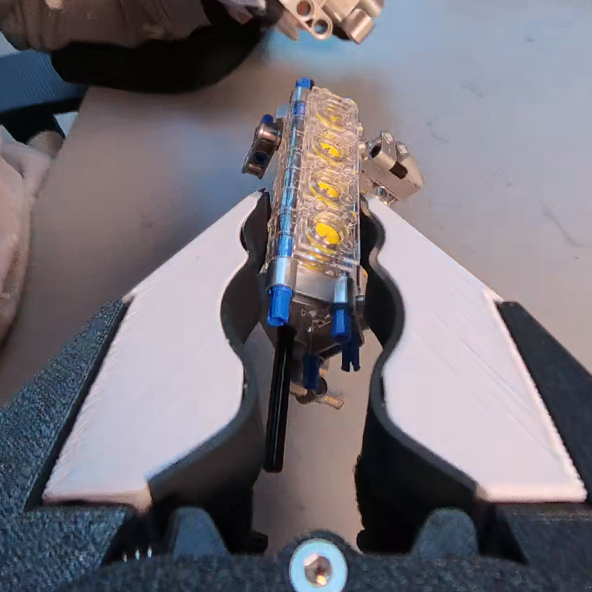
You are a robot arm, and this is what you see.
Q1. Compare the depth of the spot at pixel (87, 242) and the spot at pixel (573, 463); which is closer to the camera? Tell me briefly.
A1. The spot at pixel (573, 463), it seems.

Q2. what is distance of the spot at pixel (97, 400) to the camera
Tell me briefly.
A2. 7.8 cm, roughly.

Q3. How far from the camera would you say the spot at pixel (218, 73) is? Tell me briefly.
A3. Looks like 33.4 cm.

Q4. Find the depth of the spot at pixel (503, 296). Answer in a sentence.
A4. The camera is 20.8 cm from the spot at pixel (503, 296).

